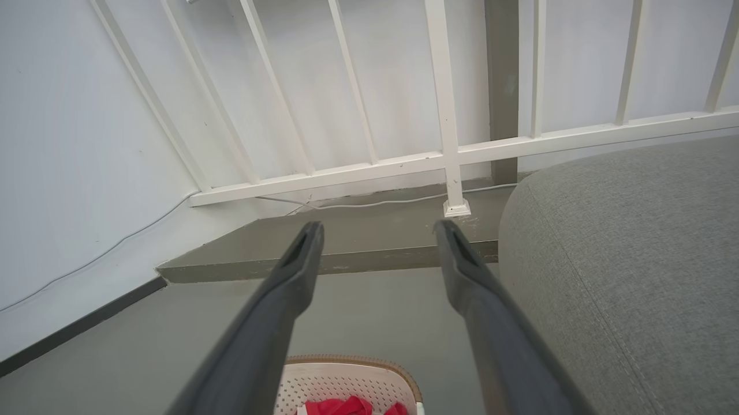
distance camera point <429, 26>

22.8 in

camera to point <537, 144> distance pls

26.1 in

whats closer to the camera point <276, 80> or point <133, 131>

point <276, 80>

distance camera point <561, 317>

10.2 in

